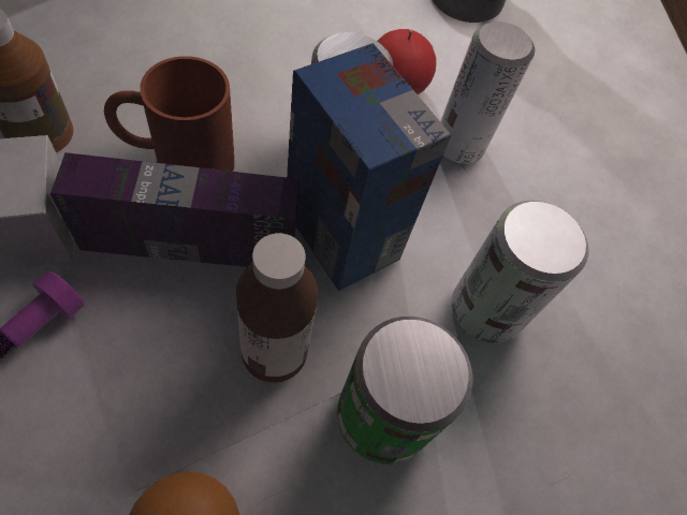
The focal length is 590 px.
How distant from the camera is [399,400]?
351 mm

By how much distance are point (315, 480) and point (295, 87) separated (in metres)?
0.28

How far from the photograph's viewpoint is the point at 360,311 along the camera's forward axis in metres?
0.50

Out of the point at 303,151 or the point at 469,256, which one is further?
the point at 469,256

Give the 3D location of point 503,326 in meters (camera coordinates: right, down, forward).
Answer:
(0.126, 0.054, 0.463)

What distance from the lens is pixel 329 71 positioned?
15.62 inches

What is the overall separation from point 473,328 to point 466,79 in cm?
21.3

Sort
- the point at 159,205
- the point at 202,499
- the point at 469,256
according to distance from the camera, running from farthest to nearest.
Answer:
the point at 469,256
the point at 159,205
the point at 202,499

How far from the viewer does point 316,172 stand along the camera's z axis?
1.426ft

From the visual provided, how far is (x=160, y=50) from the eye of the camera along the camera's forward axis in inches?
24.33

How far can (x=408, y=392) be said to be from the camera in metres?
0.35

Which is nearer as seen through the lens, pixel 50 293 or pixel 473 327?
pixel 50 293

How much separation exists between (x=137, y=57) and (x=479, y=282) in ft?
1.38

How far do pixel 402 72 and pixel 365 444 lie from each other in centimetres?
35.5

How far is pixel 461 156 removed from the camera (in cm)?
57.5

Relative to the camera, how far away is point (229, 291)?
493 mm

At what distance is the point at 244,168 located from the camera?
0.56 meters

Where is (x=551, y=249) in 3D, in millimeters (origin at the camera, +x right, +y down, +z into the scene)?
(142, -5, 403)

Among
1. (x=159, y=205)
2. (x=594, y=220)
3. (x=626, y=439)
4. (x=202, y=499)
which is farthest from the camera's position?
(x=594, y=220)

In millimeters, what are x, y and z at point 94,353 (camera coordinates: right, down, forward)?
(-191, 74, 454)

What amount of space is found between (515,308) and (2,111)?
17.23 inches

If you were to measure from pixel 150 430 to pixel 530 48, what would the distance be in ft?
1.39
